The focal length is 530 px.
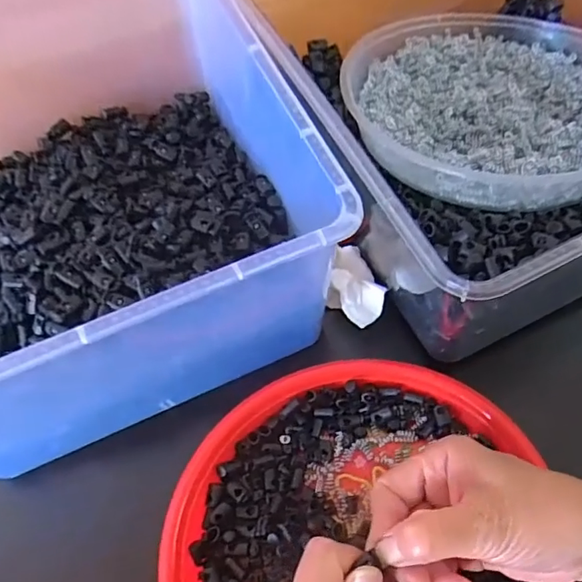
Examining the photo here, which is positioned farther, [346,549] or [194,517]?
[194,517]

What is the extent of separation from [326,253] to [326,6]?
1.106ft

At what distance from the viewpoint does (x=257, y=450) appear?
349 millimetres

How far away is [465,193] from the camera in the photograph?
35.8 centimetres

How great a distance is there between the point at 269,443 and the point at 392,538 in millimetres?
144

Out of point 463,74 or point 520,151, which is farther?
point 463,74

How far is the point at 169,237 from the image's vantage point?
1.243ft

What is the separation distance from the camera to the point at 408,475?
0.828 ft

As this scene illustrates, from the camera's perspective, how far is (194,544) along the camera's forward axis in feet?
1.039

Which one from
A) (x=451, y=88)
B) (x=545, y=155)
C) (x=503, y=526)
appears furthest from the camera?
(x=451, y=88)

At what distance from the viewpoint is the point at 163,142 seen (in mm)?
480

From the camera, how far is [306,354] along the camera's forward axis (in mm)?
426

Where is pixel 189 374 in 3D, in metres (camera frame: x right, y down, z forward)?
(-0.066, 0.060, 0.365)

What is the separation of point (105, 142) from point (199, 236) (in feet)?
0.510

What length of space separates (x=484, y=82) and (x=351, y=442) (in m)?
0.300

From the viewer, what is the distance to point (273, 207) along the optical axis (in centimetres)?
40.2

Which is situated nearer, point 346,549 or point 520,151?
point 346,549

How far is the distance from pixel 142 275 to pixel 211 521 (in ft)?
0.533

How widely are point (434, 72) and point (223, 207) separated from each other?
0.665 ft

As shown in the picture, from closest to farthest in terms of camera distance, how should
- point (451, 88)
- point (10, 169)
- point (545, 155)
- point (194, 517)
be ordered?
point (194, 517) → point (545, 155) → point (451, 88) → point (10, 169)

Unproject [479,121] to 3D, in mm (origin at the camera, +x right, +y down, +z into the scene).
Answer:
(144, -123, 418)

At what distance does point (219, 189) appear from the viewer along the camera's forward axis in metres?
0.432

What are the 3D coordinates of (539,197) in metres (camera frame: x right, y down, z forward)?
(0.163, -0.058, 0.346)
